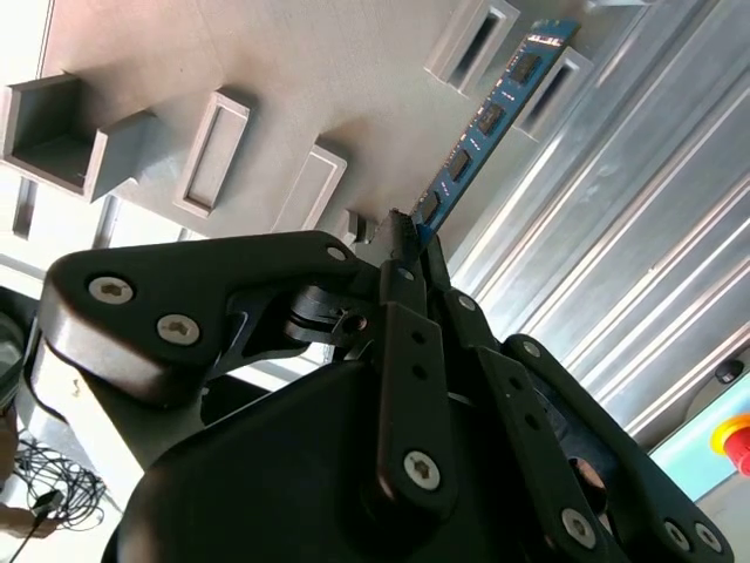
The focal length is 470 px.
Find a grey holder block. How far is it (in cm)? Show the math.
Position in the image: (225, 120)
Opposite edges: (192, 146), (231, 161)
Size in pixels = √((231 - 192)² + (161 - 146)²) = 42 px
True size ≈ 1.8 cm
Distance = focal length · true size / size in pixels = 470 · 1.8 / 42 = 20.1 cm
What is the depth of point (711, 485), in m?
0.296
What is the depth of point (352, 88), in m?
0.204
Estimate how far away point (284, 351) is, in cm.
11.2
